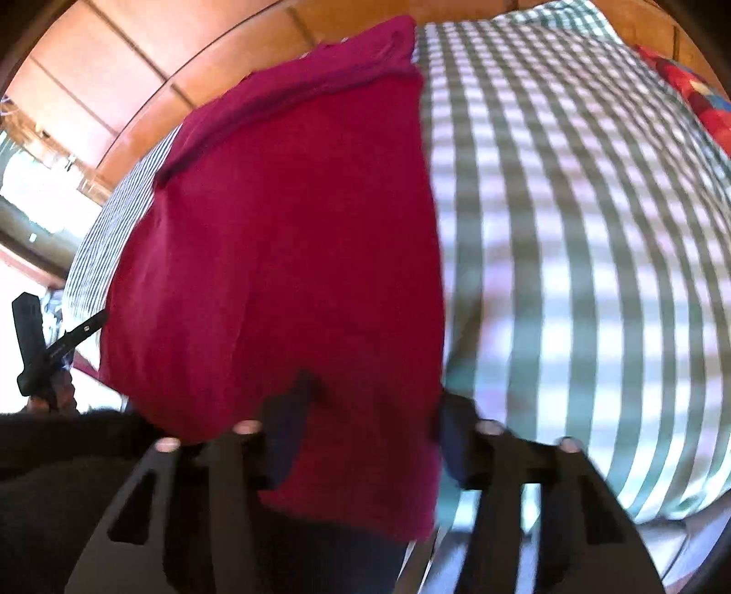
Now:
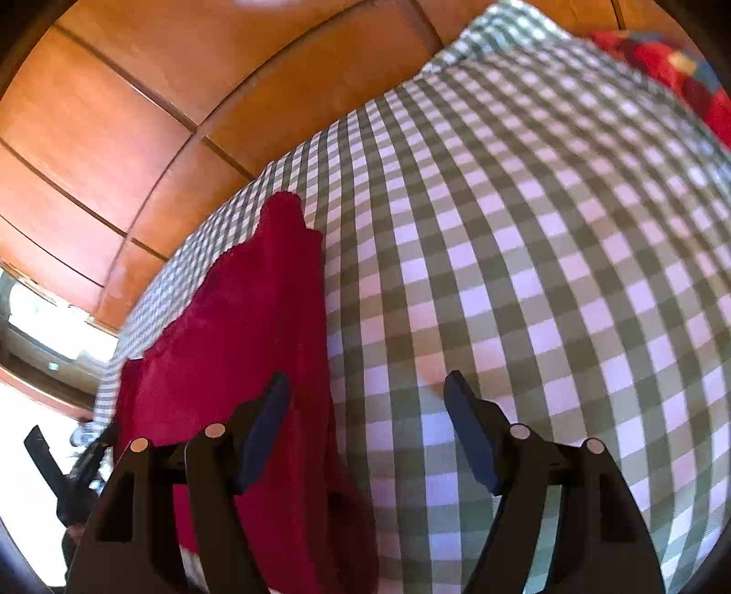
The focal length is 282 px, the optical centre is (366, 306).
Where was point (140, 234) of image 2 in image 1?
[183, 81]
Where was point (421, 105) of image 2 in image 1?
[488, 33]
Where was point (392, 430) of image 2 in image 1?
[454, 146]
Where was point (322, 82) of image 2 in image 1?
out of view
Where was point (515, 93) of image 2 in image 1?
[557, 48]
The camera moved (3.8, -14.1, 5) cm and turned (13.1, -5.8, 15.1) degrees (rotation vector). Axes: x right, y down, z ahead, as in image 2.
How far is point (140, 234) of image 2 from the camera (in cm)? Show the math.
Same point in image 1: (183, 81)
Lens distortion: too large to triangulate
Estimated depth: about 52.4 cm
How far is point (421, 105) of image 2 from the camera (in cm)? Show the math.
Same point in image 1: (488, 33)
Lens distortion: too large to triangulate
Estimated depth: about 23.2 cm
